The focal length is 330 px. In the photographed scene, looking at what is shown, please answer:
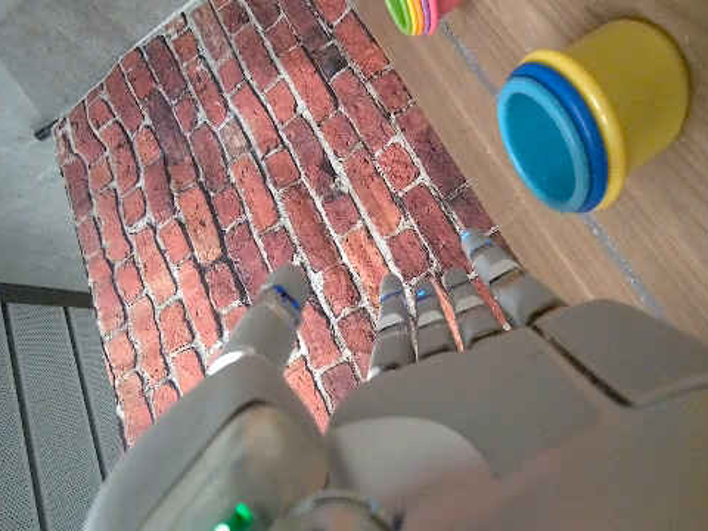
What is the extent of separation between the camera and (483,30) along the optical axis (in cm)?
28.2

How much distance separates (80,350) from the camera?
1474mm

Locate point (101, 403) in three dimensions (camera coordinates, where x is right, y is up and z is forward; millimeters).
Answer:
(-1017, -518, 1442)

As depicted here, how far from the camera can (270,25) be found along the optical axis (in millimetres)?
826

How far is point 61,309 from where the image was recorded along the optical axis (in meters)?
1.49

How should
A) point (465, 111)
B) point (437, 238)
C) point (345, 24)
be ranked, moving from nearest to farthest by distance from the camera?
point (465, 111) < point (437, 238) < point (345, 24)

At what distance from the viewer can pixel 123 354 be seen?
29.79 inches

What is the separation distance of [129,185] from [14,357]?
0.90 m

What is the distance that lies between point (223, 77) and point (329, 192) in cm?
41.9

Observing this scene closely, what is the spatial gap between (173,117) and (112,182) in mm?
209

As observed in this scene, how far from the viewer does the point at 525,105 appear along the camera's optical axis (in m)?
0.17

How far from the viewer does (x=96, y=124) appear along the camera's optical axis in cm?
95.2

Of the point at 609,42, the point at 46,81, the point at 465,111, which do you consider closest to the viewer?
the point at 609,42

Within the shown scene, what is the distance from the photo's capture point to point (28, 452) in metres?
1.19

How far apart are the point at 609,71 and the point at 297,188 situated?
62.2 centimetres

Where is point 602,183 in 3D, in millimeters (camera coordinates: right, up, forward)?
(119, 36, 146)

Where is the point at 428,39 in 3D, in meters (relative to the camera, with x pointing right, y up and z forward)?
(0.097, 0.265, 0.417)

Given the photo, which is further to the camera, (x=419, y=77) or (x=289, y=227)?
(x=289, y=227)

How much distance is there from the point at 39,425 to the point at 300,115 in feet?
4.46

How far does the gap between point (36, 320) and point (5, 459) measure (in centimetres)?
46.1

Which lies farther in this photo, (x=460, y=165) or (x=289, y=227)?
(x=289, y=227)

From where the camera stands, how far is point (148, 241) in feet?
2.62
